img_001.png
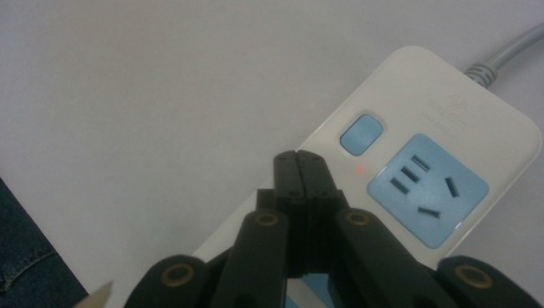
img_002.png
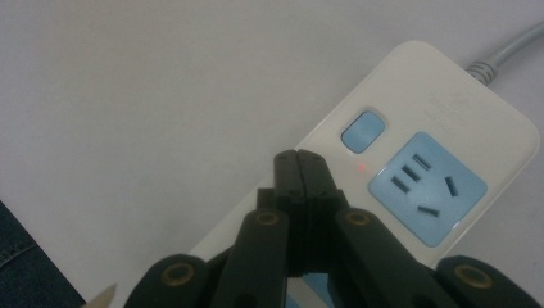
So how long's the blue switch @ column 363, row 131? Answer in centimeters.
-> 1.9 centimetres.
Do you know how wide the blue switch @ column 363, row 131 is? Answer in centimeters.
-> 1.2 centimetres.
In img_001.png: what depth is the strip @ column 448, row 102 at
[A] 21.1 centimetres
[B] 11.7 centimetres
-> B
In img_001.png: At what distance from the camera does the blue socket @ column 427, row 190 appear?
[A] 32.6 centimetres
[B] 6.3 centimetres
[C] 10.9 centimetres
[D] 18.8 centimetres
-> C
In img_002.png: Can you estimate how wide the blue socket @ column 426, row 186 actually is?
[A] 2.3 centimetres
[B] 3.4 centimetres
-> B
